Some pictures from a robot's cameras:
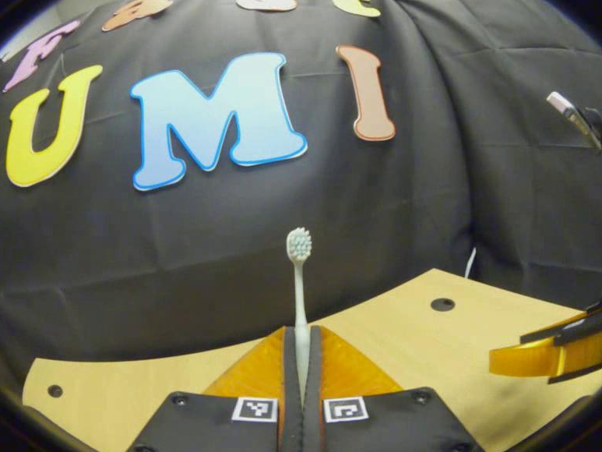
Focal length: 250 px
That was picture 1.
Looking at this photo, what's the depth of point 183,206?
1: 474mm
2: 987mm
1
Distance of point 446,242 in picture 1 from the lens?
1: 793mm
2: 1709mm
1
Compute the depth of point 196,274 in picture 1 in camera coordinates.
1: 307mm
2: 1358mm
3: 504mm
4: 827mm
3
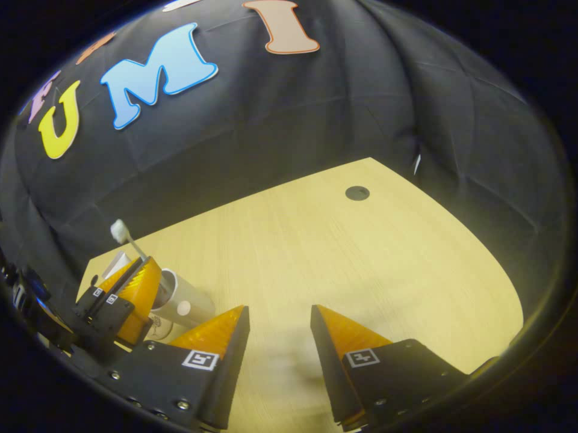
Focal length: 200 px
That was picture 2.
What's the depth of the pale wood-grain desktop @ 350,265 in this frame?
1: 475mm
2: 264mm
2
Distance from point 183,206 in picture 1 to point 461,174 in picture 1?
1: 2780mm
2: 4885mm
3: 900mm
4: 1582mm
3
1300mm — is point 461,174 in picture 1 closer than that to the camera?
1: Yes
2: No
1
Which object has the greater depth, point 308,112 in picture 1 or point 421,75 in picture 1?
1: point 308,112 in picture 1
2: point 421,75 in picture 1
2
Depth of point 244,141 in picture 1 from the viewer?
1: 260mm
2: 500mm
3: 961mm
2
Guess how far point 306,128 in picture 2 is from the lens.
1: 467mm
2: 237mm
1
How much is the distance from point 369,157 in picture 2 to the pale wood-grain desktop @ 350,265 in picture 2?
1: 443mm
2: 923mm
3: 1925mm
1
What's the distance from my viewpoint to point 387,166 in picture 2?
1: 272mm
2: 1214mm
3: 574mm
3
